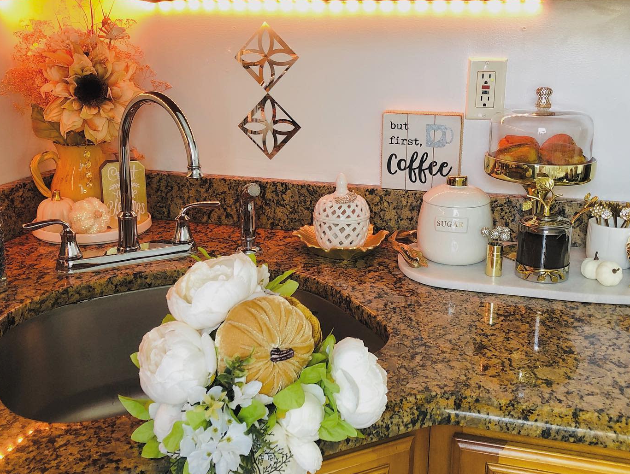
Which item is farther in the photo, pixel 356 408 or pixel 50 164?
pixel 50 164

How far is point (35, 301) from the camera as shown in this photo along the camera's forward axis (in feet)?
3.94

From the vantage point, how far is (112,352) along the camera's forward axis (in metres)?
1.36

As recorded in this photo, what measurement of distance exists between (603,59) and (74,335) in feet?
3.92

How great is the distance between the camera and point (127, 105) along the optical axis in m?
1.32

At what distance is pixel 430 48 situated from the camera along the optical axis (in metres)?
1.40

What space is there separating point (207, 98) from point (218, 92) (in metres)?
0.03

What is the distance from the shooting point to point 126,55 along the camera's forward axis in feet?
4.94

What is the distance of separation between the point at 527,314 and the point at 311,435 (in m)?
0.56

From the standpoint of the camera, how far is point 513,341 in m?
1.01

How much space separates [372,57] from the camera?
1449 mm

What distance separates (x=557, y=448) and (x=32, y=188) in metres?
1.29

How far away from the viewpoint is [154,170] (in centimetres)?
168

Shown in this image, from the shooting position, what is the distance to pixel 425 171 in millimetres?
1460

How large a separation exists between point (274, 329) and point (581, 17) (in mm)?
974

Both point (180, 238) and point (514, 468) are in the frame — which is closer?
point (514, 468)

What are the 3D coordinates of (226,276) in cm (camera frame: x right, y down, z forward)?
(-10, 4, 73)

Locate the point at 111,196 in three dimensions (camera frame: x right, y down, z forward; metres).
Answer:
(-0.47, -0.10, 1.51)

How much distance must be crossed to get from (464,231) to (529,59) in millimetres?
402

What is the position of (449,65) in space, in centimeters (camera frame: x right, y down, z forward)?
(29, -37, 140)

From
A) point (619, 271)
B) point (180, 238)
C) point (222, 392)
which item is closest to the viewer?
point (222, 392)

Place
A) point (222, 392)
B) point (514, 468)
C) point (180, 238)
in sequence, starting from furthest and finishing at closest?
1. point (180, 238)
2. point (514, 468)
3. point (222, 392)

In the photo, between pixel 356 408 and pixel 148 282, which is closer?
pixel 356 408
